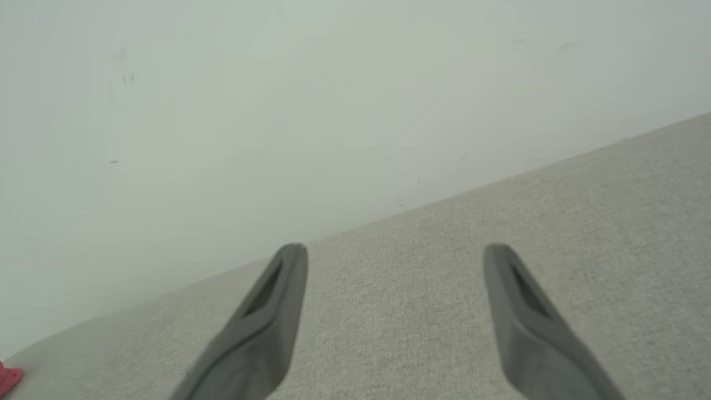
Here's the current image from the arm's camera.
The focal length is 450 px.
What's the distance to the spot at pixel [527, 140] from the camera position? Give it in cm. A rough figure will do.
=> It's about 60 cm away.
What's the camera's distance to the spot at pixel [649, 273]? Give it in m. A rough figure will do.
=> I'd estimate 0.26 m.
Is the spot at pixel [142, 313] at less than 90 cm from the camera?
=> yes
